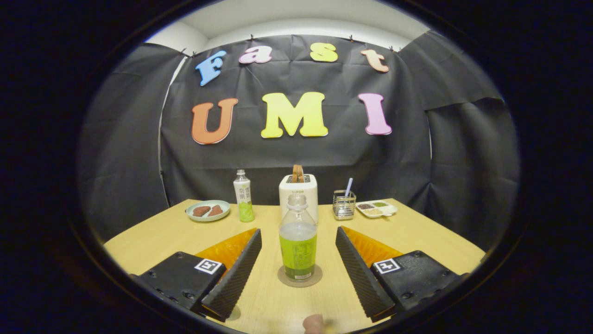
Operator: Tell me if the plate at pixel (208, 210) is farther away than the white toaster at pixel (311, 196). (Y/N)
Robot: Y.
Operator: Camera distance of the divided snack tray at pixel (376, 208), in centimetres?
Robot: I'd say 54 cm.
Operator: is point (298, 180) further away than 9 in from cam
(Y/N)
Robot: Y.
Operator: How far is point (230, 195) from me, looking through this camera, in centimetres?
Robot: Point (230, 195) sits about 71 cm away.
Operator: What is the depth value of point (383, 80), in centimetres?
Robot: 69 cm, roughly.
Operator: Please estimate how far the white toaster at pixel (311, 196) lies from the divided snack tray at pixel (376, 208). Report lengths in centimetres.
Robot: It comes to 31 cm.
